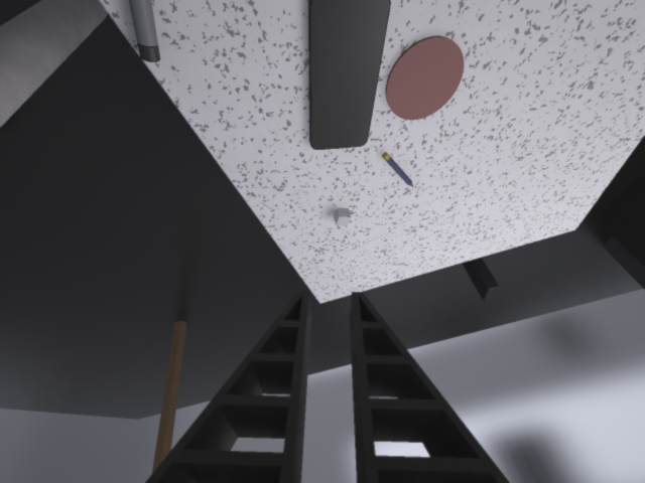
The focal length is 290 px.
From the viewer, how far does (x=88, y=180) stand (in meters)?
1.231

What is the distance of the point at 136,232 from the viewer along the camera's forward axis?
1.517 metres

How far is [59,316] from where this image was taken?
6.601 feet

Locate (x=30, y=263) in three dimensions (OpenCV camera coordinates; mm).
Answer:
(-1591, 118, 1557)

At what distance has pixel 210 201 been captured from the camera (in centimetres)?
143.7

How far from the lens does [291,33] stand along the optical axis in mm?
279

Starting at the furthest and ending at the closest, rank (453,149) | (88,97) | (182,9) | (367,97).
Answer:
(88,97) > (453,149) > (367,97) > (182,9)

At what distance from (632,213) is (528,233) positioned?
2.130 m

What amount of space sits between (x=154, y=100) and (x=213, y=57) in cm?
95.3

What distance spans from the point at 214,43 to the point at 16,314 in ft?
8.598

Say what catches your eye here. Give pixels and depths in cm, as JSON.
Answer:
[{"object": "block", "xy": [342, 216], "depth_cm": 47.0}, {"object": "phone", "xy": [344, 68], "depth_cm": 30.4}, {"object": "coaster", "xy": [424, 77], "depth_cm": 33.1}, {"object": "pencil", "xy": [397, 169], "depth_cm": 42.7}]

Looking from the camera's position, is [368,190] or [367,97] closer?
[367,97]

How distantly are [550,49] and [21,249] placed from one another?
2155 mm

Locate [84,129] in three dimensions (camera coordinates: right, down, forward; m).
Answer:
(-0.889, -0.419, 1.065)

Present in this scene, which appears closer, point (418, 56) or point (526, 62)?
point (418, 56)

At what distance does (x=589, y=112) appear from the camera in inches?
16.34

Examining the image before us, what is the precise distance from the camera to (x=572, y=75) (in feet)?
1.199

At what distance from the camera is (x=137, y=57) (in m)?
0.922
